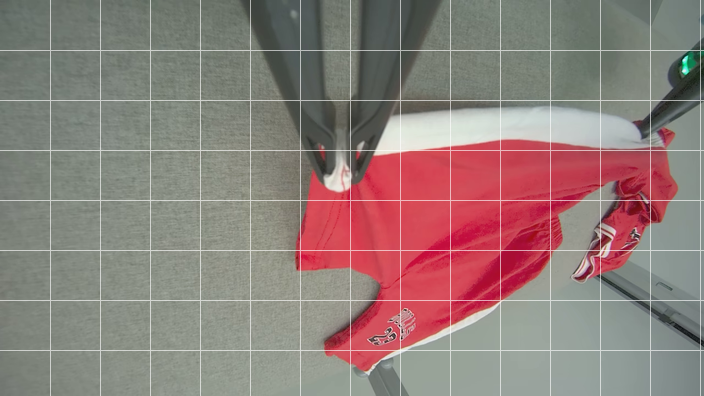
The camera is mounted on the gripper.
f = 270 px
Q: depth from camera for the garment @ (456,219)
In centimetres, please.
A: 25 centimeters.
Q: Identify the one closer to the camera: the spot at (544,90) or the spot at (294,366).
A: The spot at (544,90).
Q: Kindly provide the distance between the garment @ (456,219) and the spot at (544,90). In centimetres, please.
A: 15 centimeters.
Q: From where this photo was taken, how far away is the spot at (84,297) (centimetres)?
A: 17 centimeters.
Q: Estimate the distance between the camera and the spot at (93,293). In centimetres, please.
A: 17 centimeters.
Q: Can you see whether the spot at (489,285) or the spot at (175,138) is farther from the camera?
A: The spot at (489,285).
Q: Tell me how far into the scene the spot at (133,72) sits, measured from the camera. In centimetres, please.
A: 13 centimeters.
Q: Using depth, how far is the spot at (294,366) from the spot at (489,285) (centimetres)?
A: 25 centimeters.
